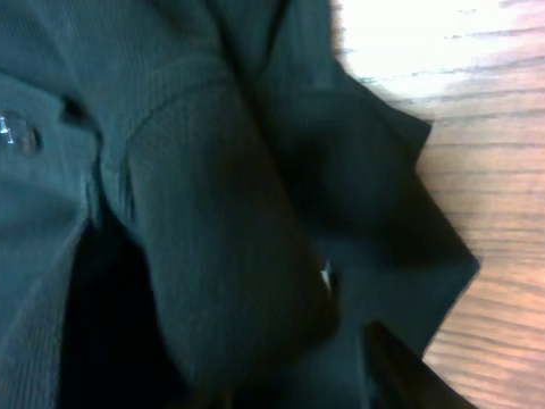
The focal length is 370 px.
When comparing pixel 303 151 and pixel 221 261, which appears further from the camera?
pixel 303 151

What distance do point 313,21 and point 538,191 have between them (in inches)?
4.26

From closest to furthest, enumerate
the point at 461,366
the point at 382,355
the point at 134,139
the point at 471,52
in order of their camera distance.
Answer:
the point at 382,355 < the point at 134,139 < the point at 471,52 < the point at 461,366

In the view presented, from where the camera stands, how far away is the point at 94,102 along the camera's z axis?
11.0 centimetres

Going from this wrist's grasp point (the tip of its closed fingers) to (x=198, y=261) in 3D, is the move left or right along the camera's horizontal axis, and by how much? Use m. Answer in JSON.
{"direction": "left", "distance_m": 0.022}

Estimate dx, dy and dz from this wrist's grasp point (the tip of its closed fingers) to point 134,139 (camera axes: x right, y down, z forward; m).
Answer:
(-0.042, -0.052, 0.005)

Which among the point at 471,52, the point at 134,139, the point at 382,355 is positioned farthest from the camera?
the point at 471,52

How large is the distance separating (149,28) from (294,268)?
8.3 cm

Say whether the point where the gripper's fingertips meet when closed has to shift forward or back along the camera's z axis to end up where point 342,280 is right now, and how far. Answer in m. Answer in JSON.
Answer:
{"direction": "forward", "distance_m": 0.060}

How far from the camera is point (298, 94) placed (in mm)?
142

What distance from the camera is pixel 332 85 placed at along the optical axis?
0.14 meters

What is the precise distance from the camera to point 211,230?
0.08 meters

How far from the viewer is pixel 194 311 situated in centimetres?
7.7

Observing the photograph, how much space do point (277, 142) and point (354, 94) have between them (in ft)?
0.12

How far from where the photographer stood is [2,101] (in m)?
0.14

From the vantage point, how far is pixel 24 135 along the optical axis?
0.487 feet

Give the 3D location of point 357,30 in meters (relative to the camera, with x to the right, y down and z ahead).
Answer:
(0.033, -0.068, 0.140)

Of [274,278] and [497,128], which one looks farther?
[497,128]

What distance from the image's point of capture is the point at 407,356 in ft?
0.23

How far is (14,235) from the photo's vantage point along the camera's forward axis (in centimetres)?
17.2

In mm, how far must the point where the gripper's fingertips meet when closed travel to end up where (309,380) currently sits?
89

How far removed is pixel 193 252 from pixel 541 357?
15.5cm

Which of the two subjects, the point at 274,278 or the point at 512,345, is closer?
the point at 274,278

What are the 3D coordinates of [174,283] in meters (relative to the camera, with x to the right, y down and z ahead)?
(-0.021, 0.017, 0.079)

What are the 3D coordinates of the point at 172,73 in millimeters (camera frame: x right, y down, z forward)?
(-28, -36, 103)

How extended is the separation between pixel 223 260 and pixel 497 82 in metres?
0.12

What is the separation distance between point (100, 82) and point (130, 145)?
0.03m
